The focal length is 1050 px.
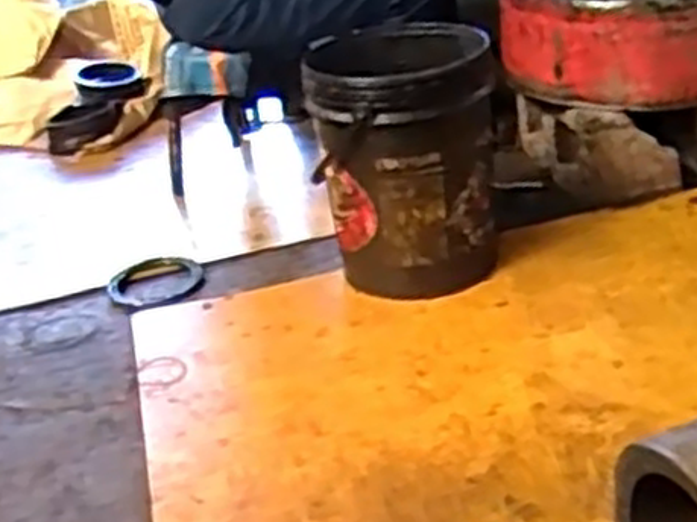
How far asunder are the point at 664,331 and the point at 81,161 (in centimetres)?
168.7

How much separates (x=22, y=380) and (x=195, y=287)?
344 mm

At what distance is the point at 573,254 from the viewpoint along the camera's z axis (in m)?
1.827

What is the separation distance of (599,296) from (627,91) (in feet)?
1.380

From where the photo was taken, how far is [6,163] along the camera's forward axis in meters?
2.777

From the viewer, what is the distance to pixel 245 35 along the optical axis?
2178 millimetres

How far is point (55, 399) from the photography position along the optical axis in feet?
5.384

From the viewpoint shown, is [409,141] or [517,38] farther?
[517,38]

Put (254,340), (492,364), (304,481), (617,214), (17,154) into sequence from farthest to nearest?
(17,154)
(617,214)
(254,340)
(492,364)
(304,481)

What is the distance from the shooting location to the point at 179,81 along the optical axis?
7.480ft

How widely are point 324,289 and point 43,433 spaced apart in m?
0.545

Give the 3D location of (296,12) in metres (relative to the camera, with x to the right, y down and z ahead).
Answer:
(-0.106, -0.509, 2.128)

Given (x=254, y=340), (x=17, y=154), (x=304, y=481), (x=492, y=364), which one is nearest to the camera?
(x=304, y=481)

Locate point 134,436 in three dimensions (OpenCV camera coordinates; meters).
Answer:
(-0.298, 0.242, 1.531)

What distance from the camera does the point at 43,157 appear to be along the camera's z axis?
2.778 metres

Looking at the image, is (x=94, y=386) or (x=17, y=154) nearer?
(x=94, y=386)

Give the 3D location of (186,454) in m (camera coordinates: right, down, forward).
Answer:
(-0.216, 0.256, 1.461)

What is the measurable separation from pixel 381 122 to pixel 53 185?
1226 millimetres

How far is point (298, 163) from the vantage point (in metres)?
2.649

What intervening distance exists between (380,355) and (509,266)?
1.087 feet

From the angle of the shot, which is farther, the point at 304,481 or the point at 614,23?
the point at 614,23

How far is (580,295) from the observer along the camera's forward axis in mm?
1695

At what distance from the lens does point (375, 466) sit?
138.0cm
